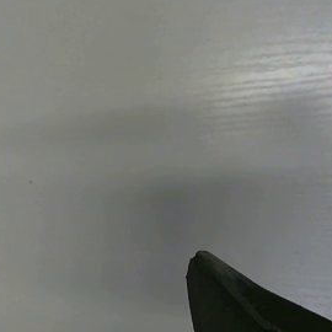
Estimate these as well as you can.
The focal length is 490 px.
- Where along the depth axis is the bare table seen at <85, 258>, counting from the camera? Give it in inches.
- around 12.9 in
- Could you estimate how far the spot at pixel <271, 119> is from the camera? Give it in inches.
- around 11.4 in
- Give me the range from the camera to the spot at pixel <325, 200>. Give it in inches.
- around 11.4 in
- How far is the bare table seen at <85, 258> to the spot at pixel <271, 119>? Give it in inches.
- around 5.9 in
